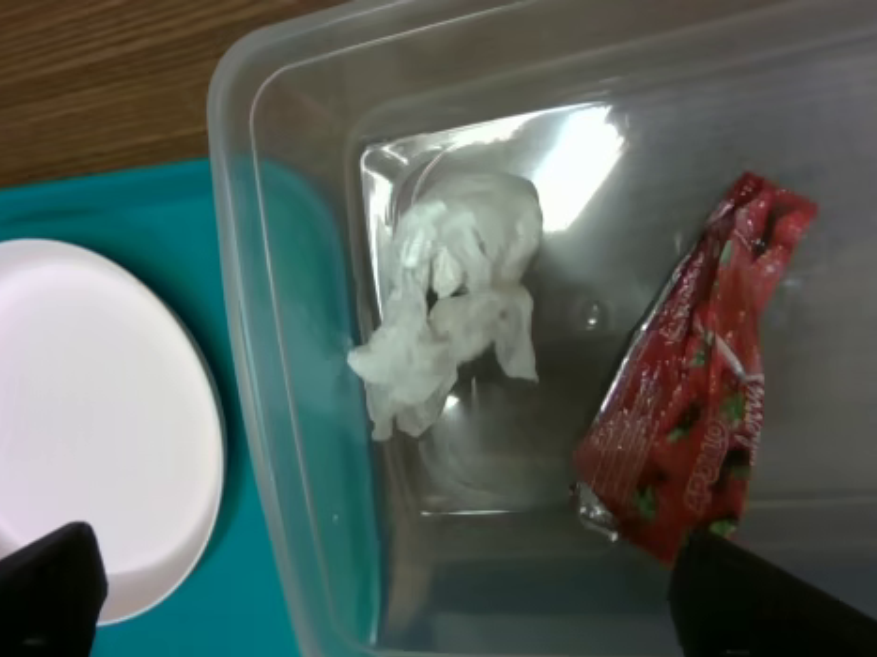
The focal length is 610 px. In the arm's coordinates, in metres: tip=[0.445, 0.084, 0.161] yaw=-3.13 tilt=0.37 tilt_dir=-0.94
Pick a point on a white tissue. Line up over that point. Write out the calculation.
White tissue: pixel (470, 231)
Going straight down, the gripper lands at: (471, 372)
Offset right in the image: about 0.003 m
Offset up in the image: about 0.055 m
Image right, in the arm's axes = (cos(yaw), sin(yaw)) = (cos(-3.13), sin(-3.13)) = (-1.000, -0.012)
Image up, in the arm's axes = (-sin(yaw), cos(yaw)) = (0.012, -1.000)
Move = offset right * image right + offset up * image up = 0.003 * (-1.000, -0.012) + 0.055 * (0.012, -1.000) = (-0.002, -0.055) m
New position = tip + move = (0.445, 0.084) + (-0.002, -0.055) = (0.443, 0.029) m
Length of the move = sqrt((-0.002)^2 + (-0.055)^2) = 0.055 m
Lined up already (within 0.02 m)? 0.055 >= 0.02, so no
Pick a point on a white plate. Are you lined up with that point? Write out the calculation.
White plate: pixel (57, 419)
Going straight down, the gripper lands at: (471, 372)
Offset right in the image: about -0.203 m
Offset up in the image: about -0.034 m
Image right, in the arm's axes = (cos(yaw), sin(yaw)) = (cos(-3.13), sin(-3.13)) = (-1.000, -0.012)
Image up, in the arm's axes = (-sin(yaw), cos(yaw)) = (0.012, -1.000)
Move = offset right * image right + offset up * image up = -0.203 * (-1.000, -0.012) + (-0.034) * (0.012, -1.000) = (0.203, 0.036) m
New position = tip + move = (0.445, 0.084) + (0.203, 0.036) = (0.648, 0.120) m
Length of the move = sqrt(0.203^2 + 0.036^2) = 0.206 m
Lined up (within 0.02 m)? 0.206 >= 0.02, so no
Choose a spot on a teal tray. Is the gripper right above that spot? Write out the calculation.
Teal tray: pixel (136, 214)
Going straight down, the gripper lands at: (471, 372)
Offset right in the image: about -0.157 m
Offset up in the image: about 0.066 m
Image right, in the arm's axes = (cos(yaw), sin(yaw)) = (cos(-3.13), sin(-3.13)) = (-1.000, -0.012)
Image up, in the arm's axes = (-sin(yaw), cos(yaw)) = (0.012, -1.000)
Move = offset right * image right + offset up * image up = -0.157 * (-1.000, -0.012) + 0.066 * (0.012, -1.000) = (0.158, -0.064) m
New position = tip + move = (0.445, 0.084) + (0.158, -0.064) = (0.603, 0.020) m
Length of the move = sqrt(0.158^2 + (-0.064)^2) = 0.170 m
Lined up (within 0.02 m)? 0.170 >= 0.02, so no
